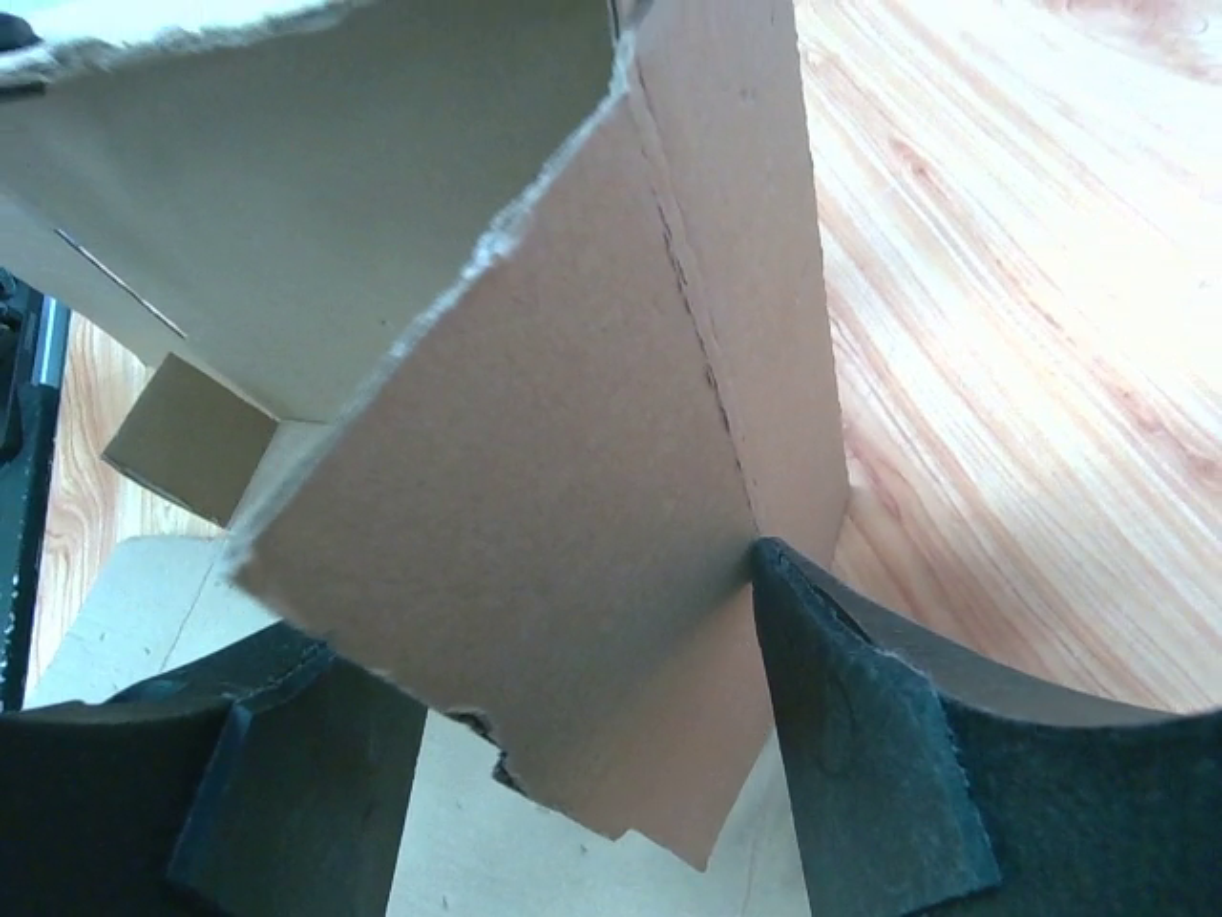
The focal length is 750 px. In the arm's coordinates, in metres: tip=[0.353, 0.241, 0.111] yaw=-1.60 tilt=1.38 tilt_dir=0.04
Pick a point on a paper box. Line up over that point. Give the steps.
Paper box: pixel (524, 514)
Going straight down, the gripper lands at: (685, 663)
Error right in the picture ≈ 0.016 m (measured in the arm's xy plane; from this camera angle, the point appears left of the landing spot)
Error up in the picture ≈ -0.018 m (measured in the arm's xy plane; from this camera angle, the point appears above the landing spot)
Picture right, in the arm's axes = (cos(yaw), sin(yaw)) = (cos(-1.60), sin(-1.60)) = (-0.029, -1.000)
Picture up, in the arm's axes = (-sin(yaw), cos(yaw)) = (1.000, -0.029)
Move = error right * picture right + error up * picture up = 0.016 * (-0.029, -1.000) + (-0.018) * (1.000, -0.029) = (-0.018, -0.015) m
Goal = tip + move = (0.353, 0.241) + (-0.018, -0.015) = (0.335, 0.226) m
Distance to move = sqrt((-0.018)^2 + (-0.015)^2) = 0.023 m
Lined up before moving (within 0.02 m)? 0.023 >= 0.02, so no
